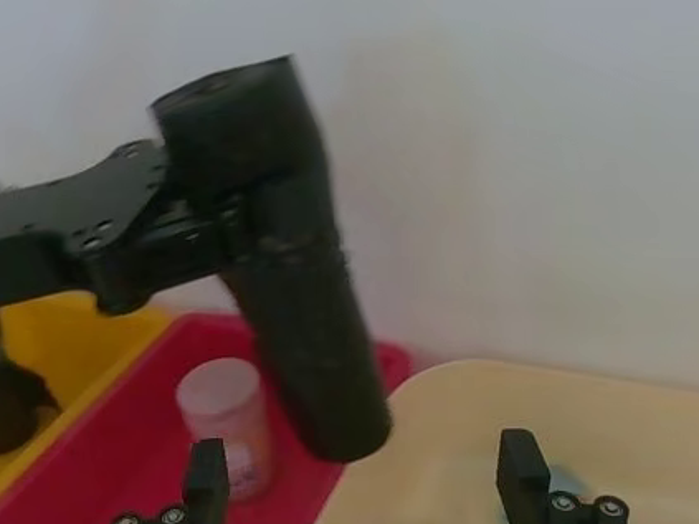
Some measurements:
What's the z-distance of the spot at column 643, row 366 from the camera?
0.366 m.
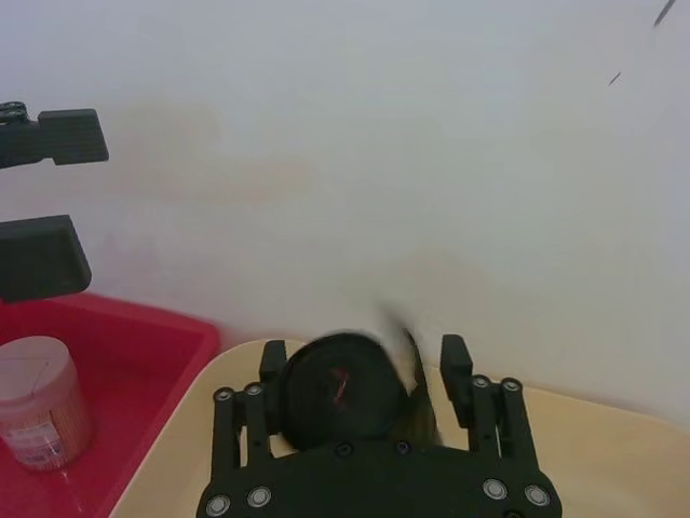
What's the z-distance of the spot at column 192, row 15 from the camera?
0.218 m.
